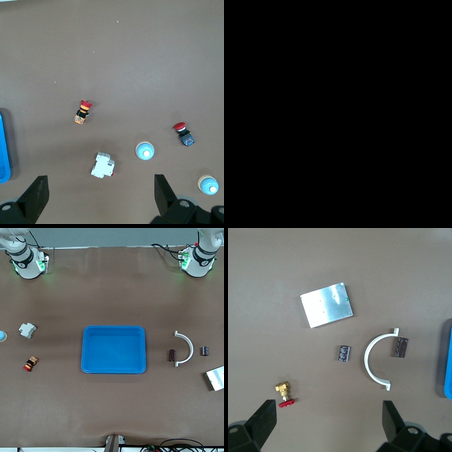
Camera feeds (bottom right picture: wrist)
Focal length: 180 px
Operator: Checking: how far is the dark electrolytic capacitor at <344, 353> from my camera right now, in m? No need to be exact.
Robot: about 0.55 meters
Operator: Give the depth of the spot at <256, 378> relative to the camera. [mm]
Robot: about 589 millimeters
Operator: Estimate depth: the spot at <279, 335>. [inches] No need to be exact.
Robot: about 23 inches
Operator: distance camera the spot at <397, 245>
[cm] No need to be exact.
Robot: about 54 centimeters
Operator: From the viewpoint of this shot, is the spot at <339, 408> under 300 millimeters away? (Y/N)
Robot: N
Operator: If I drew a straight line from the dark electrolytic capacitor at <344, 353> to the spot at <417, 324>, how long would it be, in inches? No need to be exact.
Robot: about 10 inches
